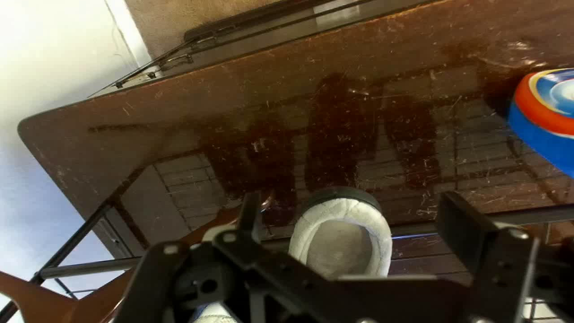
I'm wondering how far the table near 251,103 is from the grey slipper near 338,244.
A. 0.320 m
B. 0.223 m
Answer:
B.
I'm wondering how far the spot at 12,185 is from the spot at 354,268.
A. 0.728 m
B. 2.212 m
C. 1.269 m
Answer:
A.
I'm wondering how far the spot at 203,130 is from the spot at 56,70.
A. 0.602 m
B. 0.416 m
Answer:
A.
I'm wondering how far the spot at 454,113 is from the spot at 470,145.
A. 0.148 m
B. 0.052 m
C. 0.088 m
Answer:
B.
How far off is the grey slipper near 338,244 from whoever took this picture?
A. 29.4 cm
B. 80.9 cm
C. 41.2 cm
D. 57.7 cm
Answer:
A.
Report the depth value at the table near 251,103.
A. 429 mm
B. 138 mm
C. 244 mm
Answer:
A.
